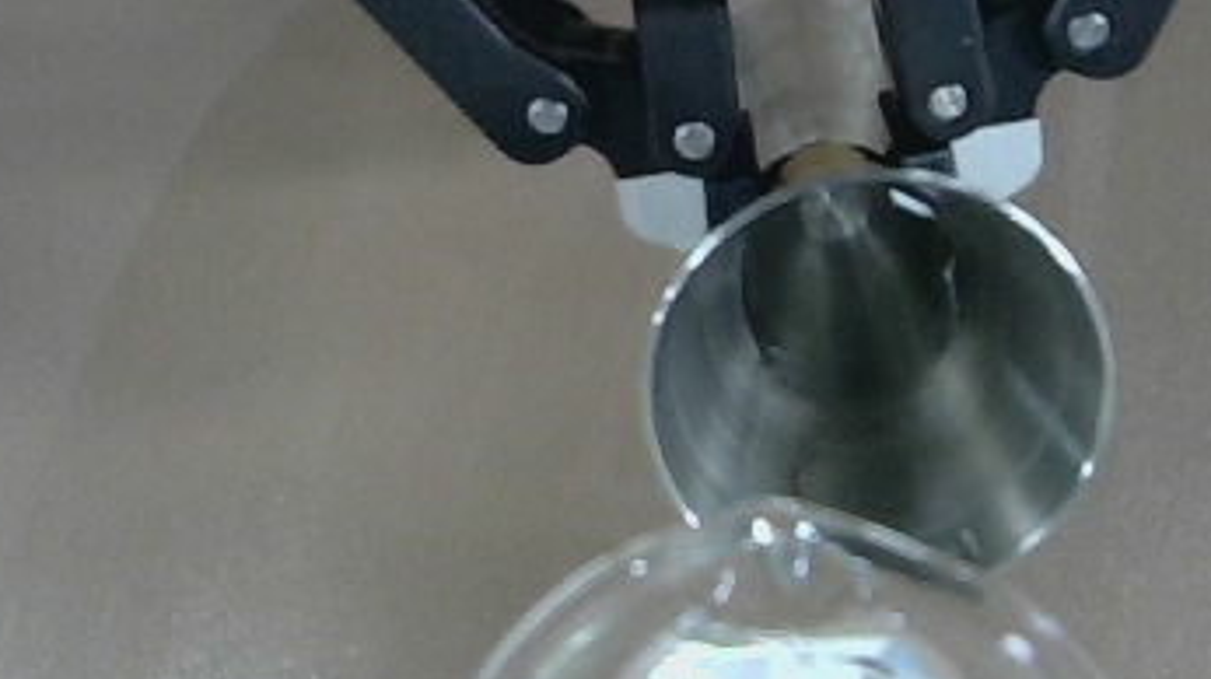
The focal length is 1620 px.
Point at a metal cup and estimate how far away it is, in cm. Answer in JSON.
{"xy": [880, 344], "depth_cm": 20.0}
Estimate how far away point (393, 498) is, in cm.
34.8
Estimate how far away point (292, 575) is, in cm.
34.7
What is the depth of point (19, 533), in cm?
35.2
